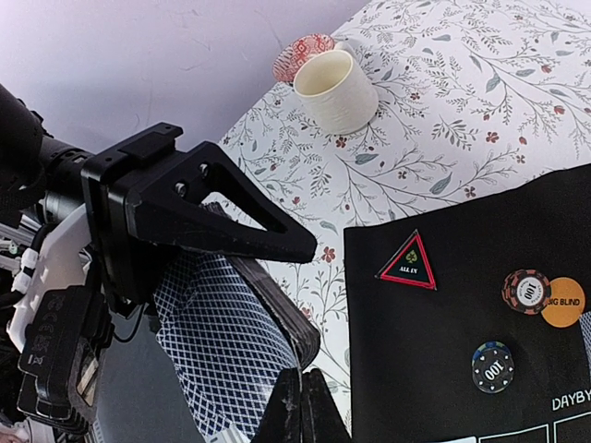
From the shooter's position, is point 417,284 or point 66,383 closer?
point 66,383

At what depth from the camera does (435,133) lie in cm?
36.3

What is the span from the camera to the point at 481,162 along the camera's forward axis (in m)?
0.318

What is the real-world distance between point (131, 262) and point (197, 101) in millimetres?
542

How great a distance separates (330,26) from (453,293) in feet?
1.960

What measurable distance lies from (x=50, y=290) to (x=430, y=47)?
0.533m

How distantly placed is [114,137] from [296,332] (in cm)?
60.1

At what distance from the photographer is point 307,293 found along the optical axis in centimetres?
37.7

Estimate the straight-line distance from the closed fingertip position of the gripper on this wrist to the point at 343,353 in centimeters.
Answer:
25.6

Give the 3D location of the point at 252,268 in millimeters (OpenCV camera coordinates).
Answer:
(-20, 22, 139)

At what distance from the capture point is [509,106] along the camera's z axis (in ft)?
1.042

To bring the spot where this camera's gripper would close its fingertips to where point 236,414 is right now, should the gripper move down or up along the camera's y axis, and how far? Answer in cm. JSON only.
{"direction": "down", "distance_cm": 2.5}

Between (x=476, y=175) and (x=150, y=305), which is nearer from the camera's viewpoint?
(x=150, y=305)

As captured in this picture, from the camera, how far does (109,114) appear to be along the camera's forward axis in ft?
1.670

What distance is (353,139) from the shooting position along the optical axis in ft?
1.402

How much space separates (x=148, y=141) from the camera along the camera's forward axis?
0.133 meters

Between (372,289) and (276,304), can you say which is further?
(372,289)

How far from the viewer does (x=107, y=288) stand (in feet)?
0.477

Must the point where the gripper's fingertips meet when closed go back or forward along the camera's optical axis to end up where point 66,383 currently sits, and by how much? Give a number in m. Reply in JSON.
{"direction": "back", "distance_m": 0.024}

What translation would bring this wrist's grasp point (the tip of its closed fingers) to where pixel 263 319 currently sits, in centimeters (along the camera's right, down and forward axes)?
(-1.5, -1.2, 3.0)

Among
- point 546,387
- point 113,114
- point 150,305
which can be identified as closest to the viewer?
point 150,305

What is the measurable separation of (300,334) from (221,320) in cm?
3.7

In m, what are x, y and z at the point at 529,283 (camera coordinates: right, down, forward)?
(0.207, 0.057, 0.225)

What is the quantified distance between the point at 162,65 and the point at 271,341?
1.857ft

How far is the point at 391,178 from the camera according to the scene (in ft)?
1.228

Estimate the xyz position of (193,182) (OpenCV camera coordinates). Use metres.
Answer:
(-0.045, -0.016, 0.132)

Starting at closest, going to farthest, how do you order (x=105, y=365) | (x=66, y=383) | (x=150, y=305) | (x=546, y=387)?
(x=66, y=383), (x=150, y=305), (x=546, y=387), (x=105, y=365)
